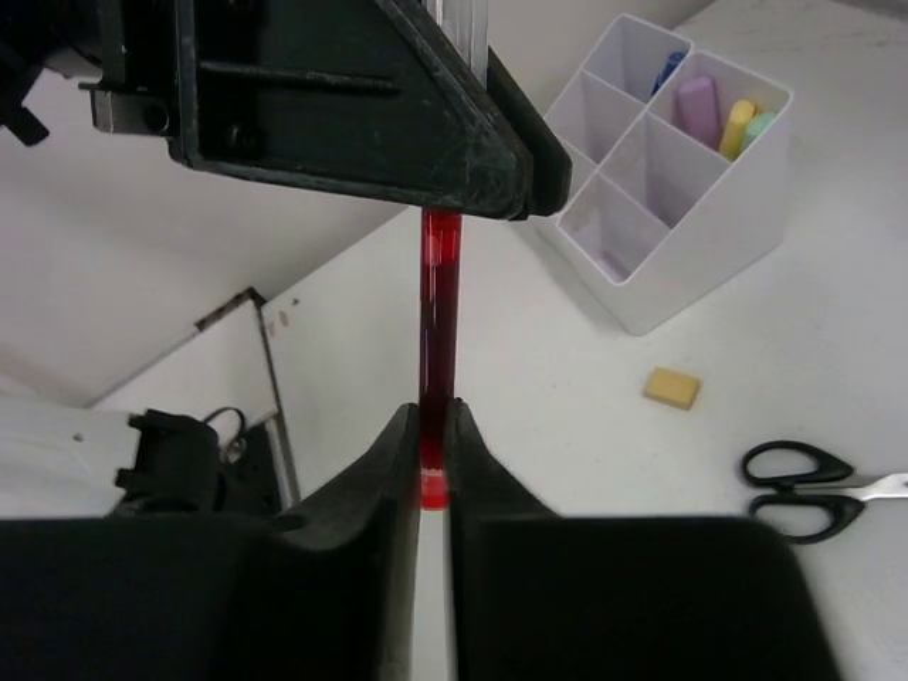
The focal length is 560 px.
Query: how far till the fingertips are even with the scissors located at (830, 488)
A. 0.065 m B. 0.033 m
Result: A.
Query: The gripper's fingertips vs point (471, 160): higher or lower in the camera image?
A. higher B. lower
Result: B.
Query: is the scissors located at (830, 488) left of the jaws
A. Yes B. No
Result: B.
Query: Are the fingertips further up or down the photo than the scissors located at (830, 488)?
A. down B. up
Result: B.
